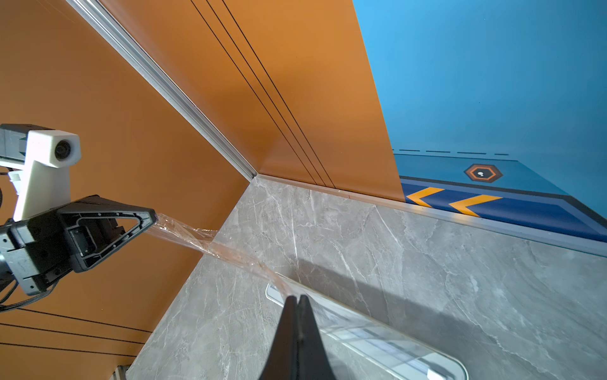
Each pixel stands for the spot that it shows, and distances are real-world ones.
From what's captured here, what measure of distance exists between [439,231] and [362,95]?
302mm

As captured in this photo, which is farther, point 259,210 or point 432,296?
point 259,210

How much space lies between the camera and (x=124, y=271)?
2.131 feet

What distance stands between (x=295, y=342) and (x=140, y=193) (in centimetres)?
75.7

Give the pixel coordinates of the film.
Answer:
(203, 239)

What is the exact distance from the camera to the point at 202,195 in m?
0.786

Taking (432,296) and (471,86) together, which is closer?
(471,86)

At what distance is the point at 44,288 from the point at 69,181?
0.103 m

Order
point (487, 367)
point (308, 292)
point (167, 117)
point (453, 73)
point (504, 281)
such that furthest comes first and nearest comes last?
point (167, 117) → point (308, 292) → point (504, 281) → point (487, 367) → point (453, 73)

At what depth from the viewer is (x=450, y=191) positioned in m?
0.421

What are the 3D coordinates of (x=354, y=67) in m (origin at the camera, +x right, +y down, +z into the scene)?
(0.088, -0.166, 0.321)

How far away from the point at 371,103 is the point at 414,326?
1.201 ft

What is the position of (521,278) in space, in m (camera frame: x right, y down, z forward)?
(0.359, 0.138, 0.340)

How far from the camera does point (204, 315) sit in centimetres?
61.4

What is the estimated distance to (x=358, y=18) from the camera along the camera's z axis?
26.7 cm

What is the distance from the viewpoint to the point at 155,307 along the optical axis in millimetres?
724

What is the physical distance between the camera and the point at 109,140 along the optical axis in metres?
0.588

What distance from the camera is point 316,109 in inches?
17.04
